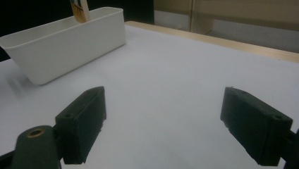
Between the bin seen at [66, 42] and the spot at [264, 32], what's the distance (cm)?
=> 246.1 cm
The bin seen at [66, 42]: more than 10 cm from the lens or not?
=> yes
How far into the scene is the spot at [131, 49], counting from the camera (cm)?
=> 43.0 cm
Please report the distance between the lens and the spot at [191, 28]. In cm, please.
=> 185.3 cm
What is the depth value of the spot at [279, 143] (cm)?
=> 6.6 cm
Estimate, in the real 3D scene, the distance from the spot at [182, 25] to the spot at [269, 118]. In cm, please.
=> 264.7 cm
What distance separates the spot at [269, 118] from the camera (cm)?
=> 6.5 cm
